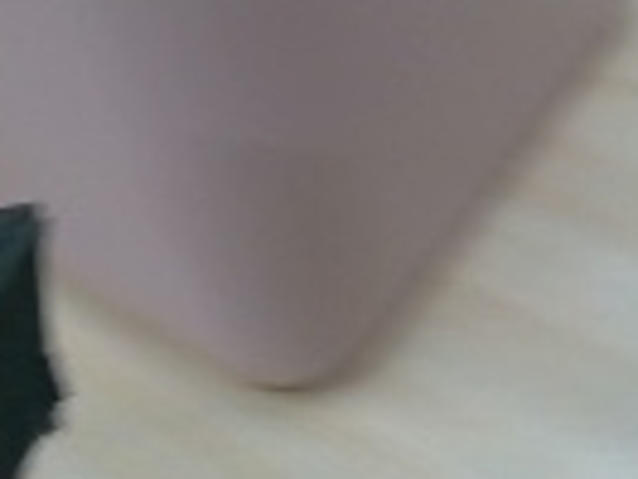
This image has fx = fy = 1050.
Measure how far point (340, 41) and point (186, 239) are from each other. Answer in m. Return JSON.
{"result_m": 0.043}
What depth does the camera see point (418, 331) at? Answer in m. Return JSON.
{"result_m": 0.206}
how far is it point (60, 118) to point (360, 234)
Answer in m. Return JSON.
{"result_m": 0.052}
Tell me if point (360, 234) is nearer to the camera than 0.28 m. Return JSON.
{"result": true}
